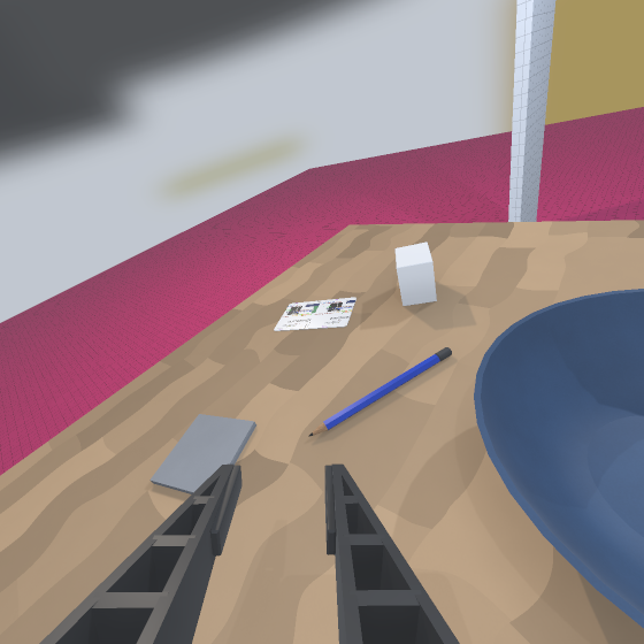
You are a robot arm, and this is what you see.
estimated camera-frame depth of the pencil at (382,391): 0.23 metres
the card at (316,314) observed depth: 0.35 metres
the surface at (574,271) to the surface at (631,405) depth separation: 0.11 metres
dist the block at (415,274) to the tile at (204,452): 0.23 metres
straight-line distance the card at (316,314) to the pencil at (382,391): 0.14 metres
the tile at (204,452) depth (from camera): 0.23 metres
